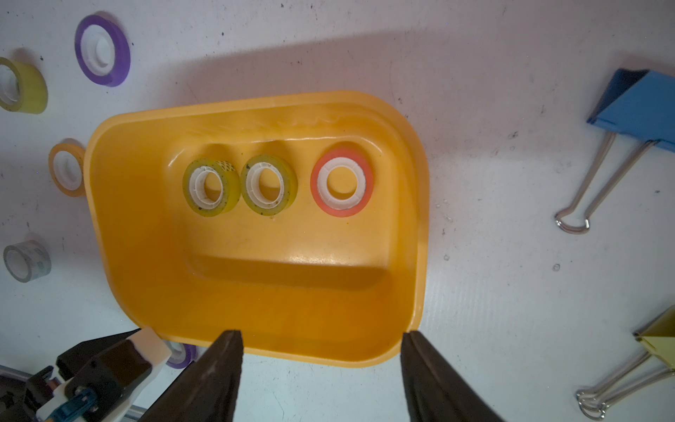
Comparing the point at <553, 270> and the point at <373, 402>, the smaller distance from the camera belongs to the point at <553, 270>.
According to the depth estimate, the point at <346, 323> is 19.0 cm from the camera.
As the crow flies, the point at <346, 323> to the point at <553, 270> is 16.6 cm.
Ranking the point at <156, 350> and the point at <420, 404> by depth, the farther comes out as the point at <156, 350>.
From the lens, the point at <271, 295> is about 22.5 cm away.
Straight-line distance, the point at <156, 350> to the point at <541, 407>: 33.0 cm.
